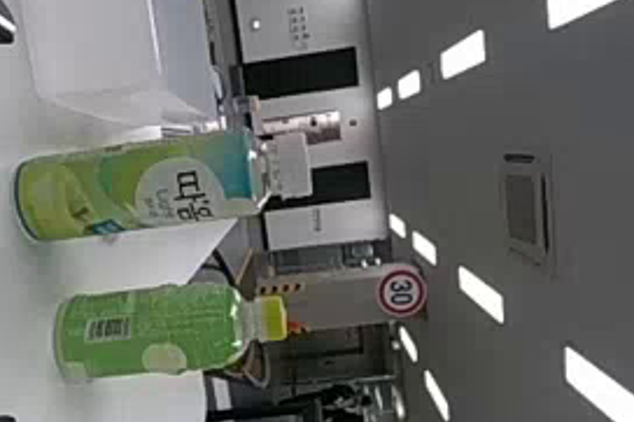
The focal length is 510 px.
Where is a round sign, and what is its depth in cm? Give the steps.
Pixel: (402, 285)
Endpoints: (378, 293), (425, 293)
Span in the image = 425 - 378 = 47 px
Physical span ≈ 44.8 cm
Depth = focal length * physical span / span in the image = 510 * 44.8 / 47 = 486.1 cm
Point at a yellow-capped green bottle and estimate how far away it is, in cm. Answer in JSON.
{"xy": [166, 329], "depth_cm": 36.5}
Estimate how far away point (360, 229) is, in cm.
1121.9
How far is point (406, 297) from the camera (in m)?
4.835
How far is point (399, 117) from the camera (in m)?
8.694
